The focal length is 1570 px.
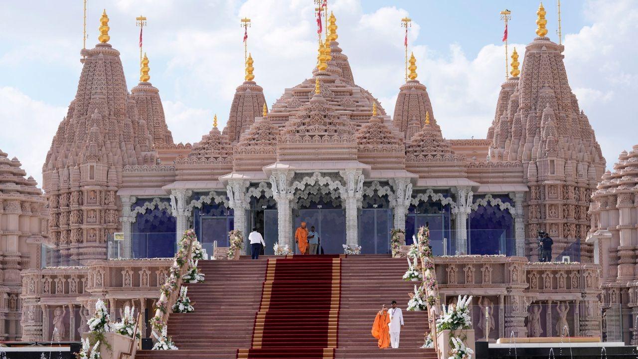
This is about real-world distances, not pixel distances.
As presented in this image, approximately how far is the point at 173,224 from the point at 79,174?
4.84 meters

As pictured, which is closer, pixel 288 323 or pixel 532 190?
pixel 288 323

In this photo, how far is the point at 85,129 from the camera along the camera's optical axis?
73125 mm

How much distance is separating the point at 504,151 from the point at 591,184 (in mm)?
5059

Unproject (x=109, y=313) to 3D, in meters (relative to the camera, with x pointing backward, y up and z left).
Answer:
(-55.78, -4.76, 7.43)

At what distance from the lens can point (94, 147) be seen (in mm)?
70875

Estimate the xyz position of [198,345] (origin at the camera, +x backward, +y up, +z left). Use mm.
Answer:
(-46281, -4887, 3549)

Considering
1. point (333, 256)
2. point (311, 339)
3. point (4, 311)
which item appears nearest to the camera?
point (311, 339)

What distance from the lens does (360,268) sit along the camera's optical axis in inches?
2071

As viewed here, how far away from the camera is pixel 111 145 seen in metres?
72.5

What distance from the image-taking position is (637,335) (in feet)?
199

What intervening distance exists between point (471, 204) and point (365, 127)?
5.69 metres

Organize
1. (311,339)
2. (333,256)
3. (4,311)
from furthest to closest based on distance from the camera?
(4,311) → (333,256) → (311,339)

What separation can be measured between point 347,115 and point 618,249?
45.1ft

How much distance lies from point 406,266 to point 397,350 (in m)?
9.55

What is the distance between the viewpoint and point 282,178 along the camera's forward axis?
204ft

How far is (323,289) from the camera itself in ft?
165

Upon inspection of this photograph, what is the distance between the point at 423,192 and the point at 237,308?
20448mm

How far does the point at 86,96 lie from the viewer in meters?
74.8

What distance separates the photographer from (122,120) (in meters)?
74.6

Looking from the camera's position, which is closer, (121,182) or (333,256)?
(333,256)

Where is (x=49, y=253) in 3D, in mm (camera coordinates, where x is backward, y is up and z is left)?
(-64562, -3045, 11082)

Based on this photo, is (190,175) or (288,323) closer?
(288,323)
